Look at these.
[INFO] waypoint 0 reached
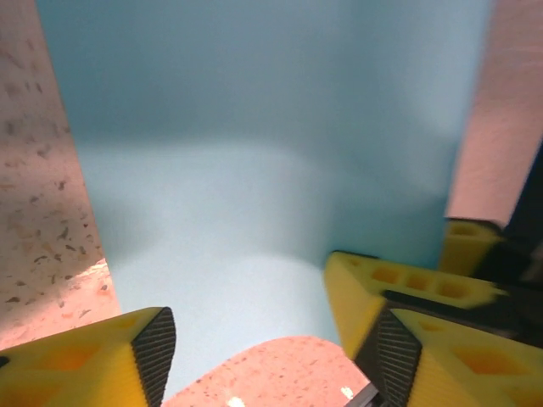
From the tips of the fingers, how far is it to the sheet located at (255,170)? 59 mm
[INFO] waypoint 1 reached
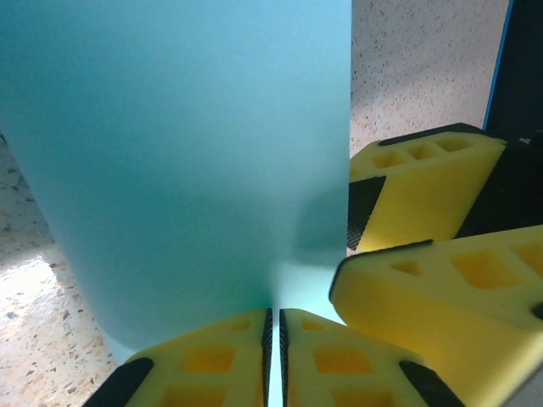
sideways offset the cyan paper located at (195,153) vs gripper Left by 20 mm
